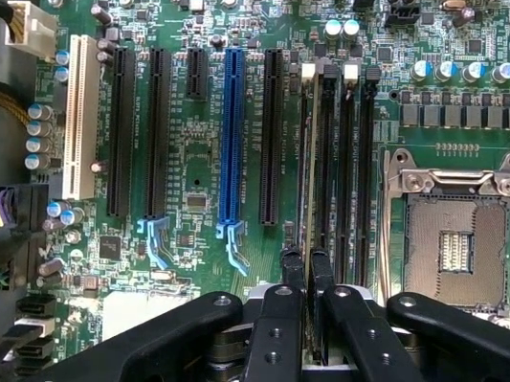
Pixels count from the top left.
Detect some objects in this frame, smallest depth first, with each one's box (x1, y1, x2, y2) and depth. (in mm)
1. black expansion slot: [355, 66, 381, 287], 185 mm
2. blue expansion slot: [216, 49, 248, 276], 188 mm
3. blue expansion slot: [138, 216, 170, 270], 192 mm
4. white expansion slot: [62, 34, 100, 200], 193 mm
5. black expansion slot: [334, 86, 355, 283], 193 mm
6. black expansion slot: [316, 65, 340, 249], 195 mm
7. white power connector: [5, 1, 58, 62], 195 mm
8. black expansion slot: [186, 48, 209, 101], 195 mm
9. black RAM slot: [258, 49, 283, 226], 196 mm
10. black expansion slot: [144, 49, 171, 218], 196 mm
11. blue cylindrical capacitor: [59, 208, 84, 226], 198 mm
12. black expansion slot: [107, 48, 136, 217], 200 mm
13. blue cylindrical capacitor: [54, 66, 70, 83], 200 mm
14. blue cylindrical capacitor: [55, 51, 70, 66], 201 mm

